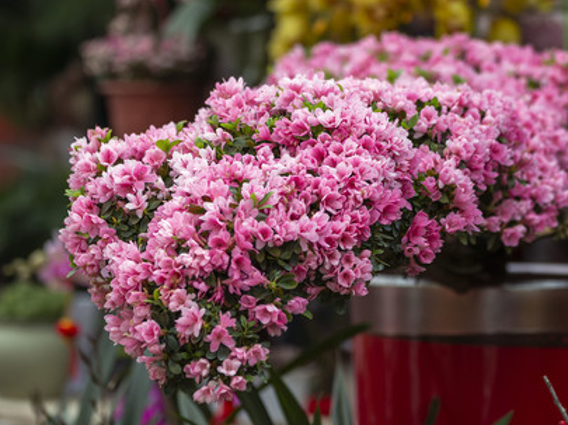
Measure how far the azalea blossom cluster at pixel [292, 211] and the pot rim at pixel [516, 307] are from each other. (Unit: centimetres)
Best guess: 43.9 cm.
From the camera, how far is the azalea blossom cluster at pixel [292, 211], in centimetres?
Estimated at 134.2 cm.
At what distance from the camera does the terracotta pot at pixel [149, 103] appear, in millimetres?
It's about 2938 mm away.
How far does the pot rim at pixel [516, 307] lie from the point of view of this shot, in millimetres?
Approximately 1715 mm.
